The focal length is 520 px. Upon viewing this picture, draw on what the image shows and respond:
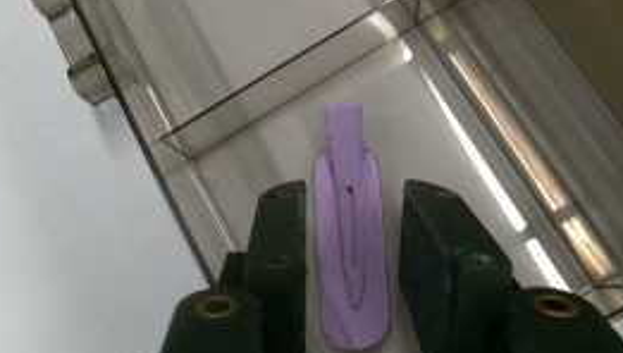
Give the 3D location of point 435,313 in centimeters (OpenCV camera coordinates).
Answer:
(1.9, 2.1, 7.8)

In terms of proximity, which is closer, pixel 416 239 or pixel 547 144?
pixel 416 239

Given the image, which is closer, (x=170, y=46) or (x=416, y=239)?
(x=416, y=239)

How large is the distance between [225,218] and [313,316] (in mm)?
31

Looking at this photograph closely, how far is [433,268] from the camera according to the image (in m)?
0.08

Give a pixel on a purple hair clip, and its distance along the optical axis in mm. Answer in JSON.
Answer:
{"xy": [352, 270], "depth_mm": 94}

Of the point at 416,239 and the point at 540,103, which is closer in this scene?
the point at 416,239

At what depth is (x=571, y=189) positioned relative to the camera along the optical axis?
0.376 feet

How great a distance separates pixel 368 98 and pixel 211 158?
4.1 centimetres

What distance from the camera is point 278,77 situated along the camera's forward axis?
0.13 m

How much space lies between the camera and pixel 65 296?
0.12 m

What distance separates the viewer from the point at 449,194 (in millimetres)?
90

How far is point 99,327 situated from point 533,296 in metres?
0.10

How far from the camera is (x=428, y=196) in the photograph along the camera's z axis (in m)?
0.09

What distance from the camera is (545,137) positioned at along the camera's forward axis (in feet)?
0.39

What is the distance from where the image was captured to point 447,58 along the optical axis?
0.12 meters

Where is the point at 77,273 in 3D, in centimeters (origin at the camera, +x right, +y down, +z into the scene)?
(-5.7, 2.4, 12.6)

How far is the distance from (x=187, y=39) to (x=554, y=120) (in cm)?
9.2
